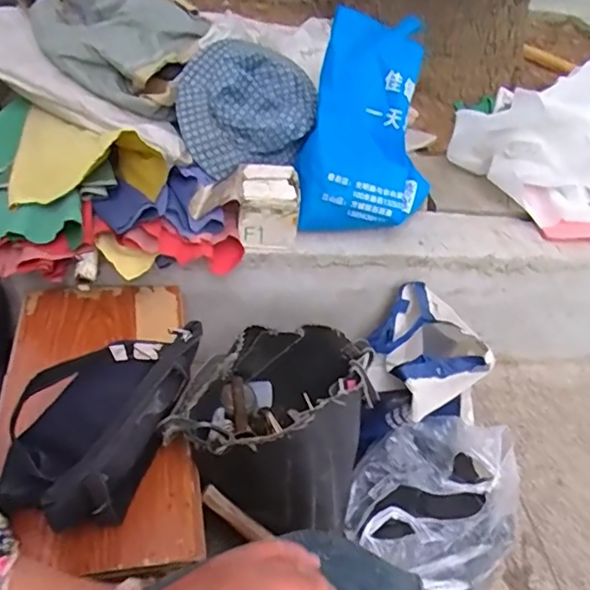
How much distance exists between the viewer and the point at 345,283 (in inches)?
41.88

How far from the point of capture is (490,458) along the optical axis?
2.656 feet

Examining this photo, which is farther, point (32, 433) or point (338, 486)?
point (338, 486)

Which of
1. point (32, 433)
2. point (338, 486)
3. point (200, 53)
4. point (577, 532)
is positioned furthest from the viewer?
point (200, 53)

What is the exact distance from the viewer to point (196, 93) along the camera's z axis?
41.58 inches

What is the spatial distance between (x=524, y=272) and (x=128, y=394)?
0.737 meters

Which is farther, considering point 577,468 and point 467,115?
point 467,115

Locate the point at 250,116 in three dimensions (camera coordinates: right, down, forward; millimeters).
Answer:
(-81, -328, 1073)

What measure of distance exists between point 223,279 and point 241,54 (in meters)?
0.404

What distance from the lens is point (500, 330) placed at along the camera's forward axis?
1.182 meters

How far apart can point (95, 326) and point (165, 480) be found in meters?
0.372

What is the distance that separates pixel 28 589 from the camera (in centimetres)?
30.8

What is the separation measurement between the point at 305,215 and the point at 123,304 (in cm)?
36.3

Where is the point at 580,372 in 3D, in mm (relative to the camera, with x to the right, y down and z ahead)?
(590, 161, 1209)

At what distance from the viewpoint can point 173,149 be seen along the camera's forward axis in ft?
3.439

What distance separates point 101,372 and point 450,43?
131.7 cm

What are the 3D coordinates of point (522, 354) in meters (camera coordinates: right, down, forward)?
(0.478, 0.124, 1.229)

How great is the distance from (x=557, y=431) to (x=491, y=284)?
30.2 centimetres

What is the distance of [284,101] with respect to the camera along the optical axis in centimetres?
109.1

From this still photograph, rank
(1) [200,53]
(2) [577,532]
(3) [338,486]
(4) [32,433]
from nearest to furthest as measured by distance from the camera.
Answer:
(4) [32,433] < (3) [338,486] < (2) [577,532] < (1) [200,53]

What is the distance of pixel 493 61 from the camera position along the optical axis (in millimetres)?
1659

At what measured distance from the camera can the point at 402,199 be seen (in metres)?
1.010

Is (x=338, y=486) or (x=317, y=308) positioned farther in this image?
(x=317, y=308)
